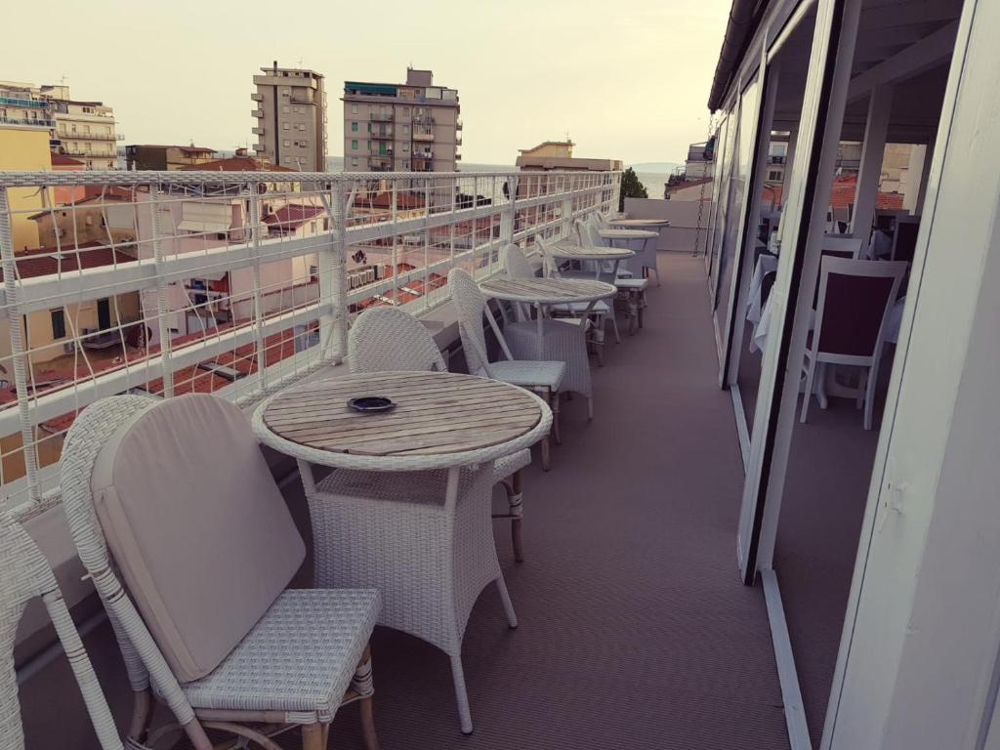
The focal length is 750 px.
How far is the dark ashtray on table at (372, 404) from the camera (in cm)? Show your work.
Endpoints: (348, 406), (395, 404)
Physical size: about 13.3 cm
Size in pixels = sqrt((395 - 348)^2 + (406 - 404)^2) = 47 px
Distance = focal length * physical size / size in pixels = 750 * 13.3 / 47 = 212.2 cm
